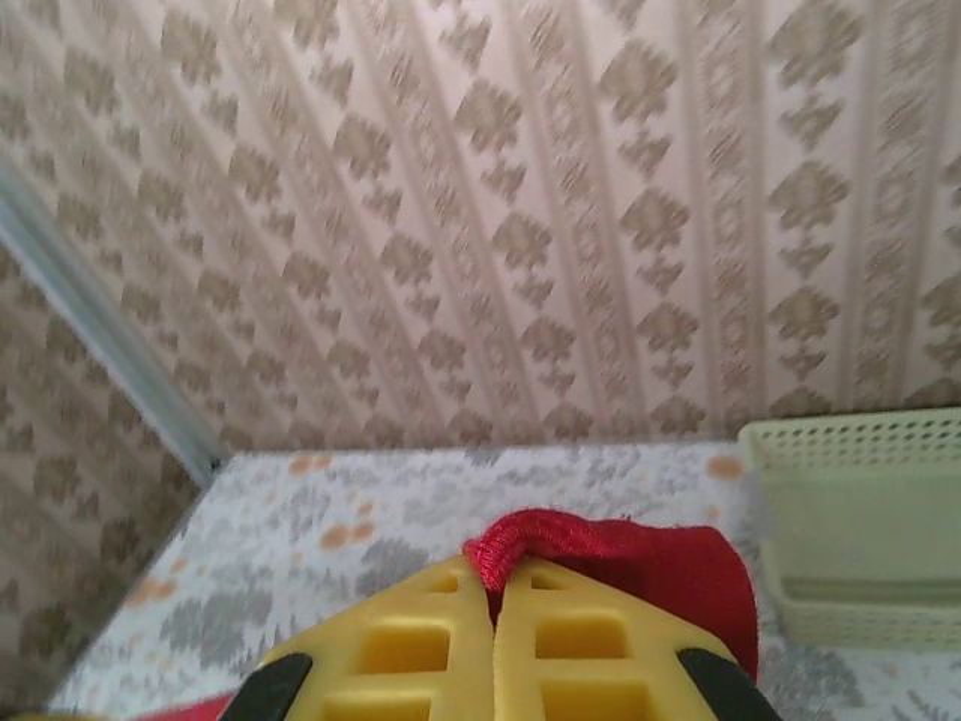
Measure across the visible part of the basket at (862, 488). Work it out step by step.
True size ~ 22.0 cm
Edge pixels: (849, 415), (849, 645)
Size in pixels = 645 - 415 = 230 px
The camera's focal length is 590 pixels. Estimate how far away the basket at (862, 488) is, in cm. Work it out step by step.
Depth = focal length * true size / size in pixels = 590 * 22.0 / 230 = 56.4 cm
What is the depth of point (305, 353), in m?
0.823
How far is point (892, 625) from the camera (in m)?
0.462
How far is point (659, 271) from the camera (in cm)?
62.8
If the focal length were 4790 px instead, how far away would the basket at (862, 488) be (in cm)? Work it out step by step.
Depth = focal length * true size / size in pixels = 4790 * 22.0 / 230 = 458.2 cm
